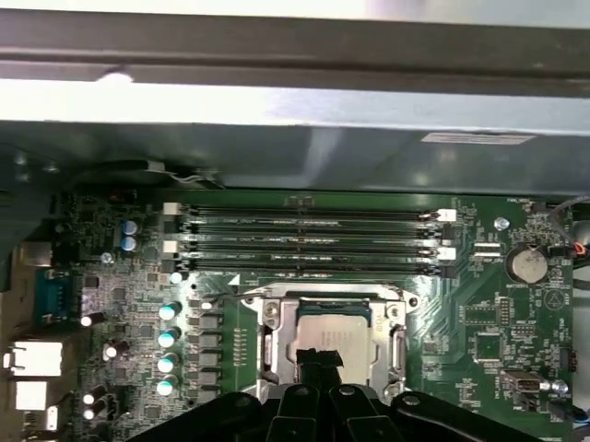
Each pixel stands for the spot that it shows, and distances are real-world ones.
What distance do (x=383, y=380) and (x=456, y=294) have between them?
0.214 feet

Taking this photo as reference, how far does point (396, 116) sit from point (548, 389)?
22.8 centimetres

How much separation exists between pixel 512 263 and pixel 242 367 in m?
0.165

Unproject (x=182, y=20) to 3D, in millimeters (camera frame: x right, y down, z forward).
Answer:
(-19, -35, 61)

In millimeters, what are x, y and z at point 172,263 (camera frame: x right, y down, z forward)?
(-64, 20, 190)

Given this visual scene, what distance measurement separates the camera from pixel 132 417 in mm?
205

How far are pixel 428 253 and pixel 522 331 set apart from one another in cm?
7.5

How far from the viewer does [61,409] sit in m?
0.194

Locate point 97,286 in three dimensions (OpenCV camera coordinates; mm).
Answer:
(-113, 35, 207)

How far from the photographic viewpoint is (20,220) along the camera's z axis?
149mm

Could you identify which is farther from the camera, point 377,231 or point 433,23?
point 377,231

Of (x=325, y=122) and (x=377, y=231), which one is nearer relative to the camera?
(x=325, y=122)

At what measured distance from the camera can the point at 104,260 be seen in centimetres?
20.5

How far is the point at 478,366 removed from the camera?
0.210 m

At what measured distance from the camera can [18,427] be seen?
0.607 ft

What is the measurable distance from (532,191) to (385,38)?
0.177 metres

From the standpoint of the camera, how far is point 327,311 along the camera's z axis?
0.204 metres

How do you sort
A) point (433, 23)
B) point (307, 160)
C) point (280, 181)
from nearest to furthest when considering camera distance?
1. point (433, 23)
2. point (307, 160)
3. point (280, 181)

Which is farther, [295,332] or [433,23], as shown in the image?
[295,332]

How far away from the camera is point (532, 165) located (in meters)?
0.138

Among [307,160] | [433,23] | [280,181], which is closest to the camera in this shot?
[433,23]

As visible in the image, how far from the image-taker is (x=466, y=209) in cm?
21.3

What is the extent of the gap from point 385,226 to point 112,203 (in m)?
0.157
